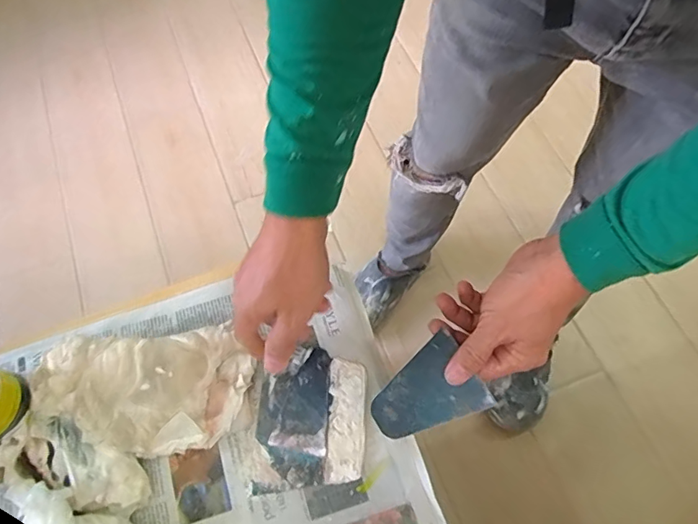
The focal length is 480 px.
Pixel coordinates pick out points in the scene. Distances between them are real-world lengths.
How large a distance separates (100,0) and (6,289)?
39.05 inches

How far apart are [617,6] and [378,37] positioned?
25.1 centimetres

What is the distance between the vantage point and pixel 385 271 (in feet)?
3.380

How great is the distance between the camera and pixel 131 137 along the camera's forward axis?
4.152ft

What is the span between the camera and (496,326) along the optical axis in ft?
1.331

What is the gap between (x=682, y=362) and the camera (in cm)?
110.7

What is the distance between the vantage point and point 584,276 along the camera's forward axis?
372mm

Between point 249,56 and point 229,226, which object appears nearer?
point 229,226

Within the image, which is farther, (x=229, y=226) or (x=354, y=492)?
(x=229, y=226)

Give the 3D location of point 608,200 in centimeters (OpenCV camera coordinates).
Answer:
(18.9, -4.5, 37.2)

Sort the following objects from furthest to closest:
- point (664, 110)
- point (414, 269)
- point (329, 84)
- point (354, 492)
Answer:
point (414, 269) > point (664, 110) > point (354, 492) > point (329, 84)

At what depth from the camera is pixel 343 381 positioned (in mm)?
476

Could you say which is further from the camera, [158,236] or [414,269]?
[158,236]

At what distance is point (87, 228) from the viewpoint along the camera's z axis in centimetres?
116.5

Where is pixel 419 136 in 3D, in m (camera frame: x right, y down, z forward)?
(0.091, -0.165, 0.646)

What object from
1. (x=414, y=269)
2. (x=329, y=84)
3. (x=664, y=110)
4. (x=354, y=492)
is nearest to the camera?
(x=329, y=84)

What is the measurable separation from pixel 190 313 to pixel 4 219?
0.934 meters

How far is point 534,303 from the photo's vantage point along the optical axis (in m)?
0.390

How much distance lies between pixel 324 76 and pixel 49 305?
109.9 cm

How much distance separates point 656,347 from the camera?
1.115m

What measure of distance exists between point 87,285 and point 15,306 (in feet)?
0.540

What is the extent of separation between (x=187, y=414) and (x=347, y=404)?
15.5cm

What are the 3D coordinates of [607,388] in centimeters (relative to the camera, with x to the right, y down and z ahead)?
(53.4, 26.5, 105.5)
